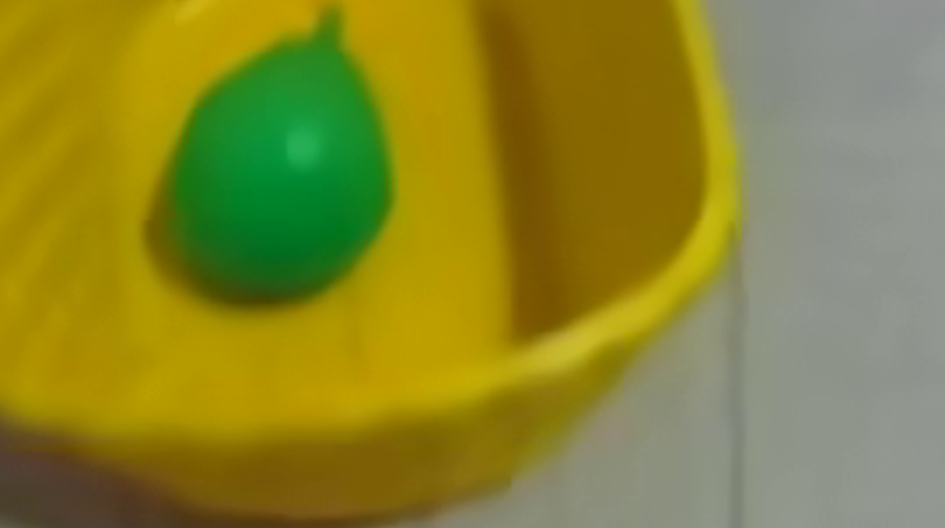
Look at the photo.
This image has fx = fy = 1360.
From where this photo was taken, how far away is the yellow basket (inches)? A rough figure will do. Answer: 11 inches.
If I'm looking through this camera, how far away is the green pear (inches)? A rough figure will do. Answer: 14 inches.
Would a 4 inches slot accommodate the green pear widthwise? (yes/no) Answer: Yes.
